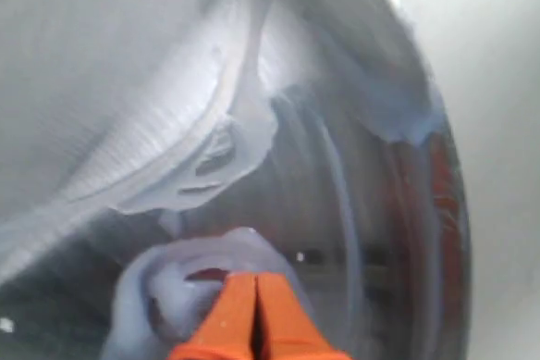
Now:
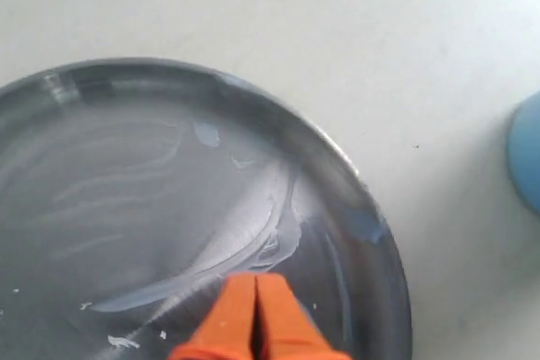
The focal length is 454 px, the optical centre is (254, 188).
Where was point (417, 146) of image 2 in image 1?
out of view
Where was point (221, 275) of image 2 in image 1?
[119, 206]
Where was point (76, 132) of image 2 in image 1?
out of view
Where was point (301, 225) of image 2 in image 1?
[277, 107]
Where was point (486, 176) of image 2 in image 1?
out of view
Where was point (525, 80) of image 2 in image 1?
out of view
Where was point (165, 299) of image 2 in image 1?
[3, 255]
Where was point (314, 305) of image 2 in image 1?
[300, 256]
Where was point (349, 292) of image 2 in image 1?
[357, 228]
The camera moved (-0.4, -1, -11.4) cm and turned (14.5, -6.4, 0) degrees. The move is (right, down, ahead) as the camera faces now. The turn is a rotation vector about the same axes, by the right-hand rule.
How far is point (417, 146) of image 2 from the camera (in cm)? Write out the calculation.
Match in image 1: out of view, so can't triangulate
Depth by eye ≈ 25.5 cm
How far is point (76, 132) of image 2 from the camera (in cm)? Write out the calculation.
Match in image 1: out of view, so can't triangulate
Depth by eye ≈ 22.6 cm
